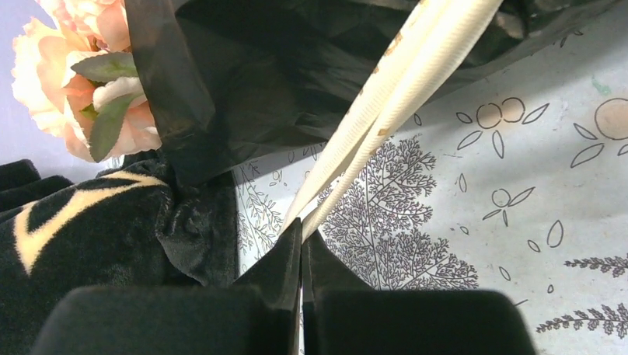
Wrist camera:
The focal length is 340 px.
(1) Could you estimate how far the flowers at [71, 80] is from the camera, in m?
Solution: About 0.131 metres.
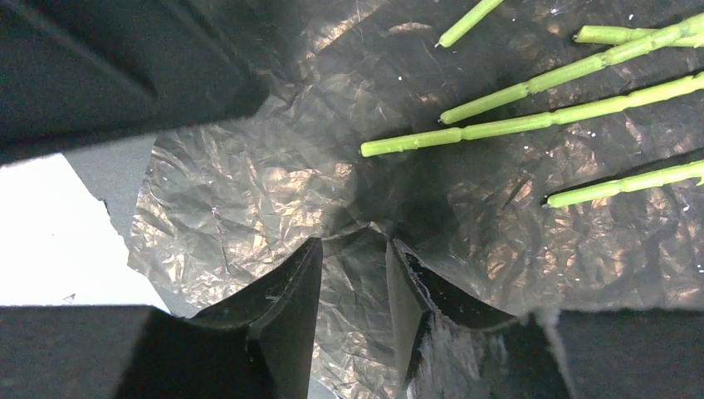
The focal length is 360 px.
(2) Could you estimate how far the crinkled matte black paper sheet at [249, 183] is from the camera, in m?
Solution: About 0.163 metres.
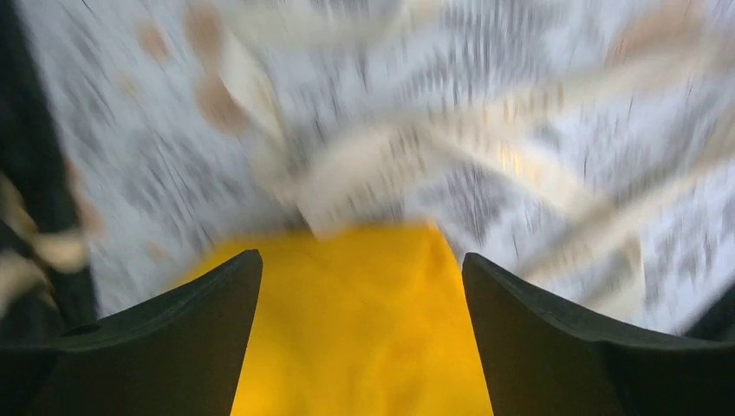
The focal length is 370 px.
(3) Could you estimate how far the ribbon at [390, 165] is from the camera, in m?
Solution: About 0.232 metres.
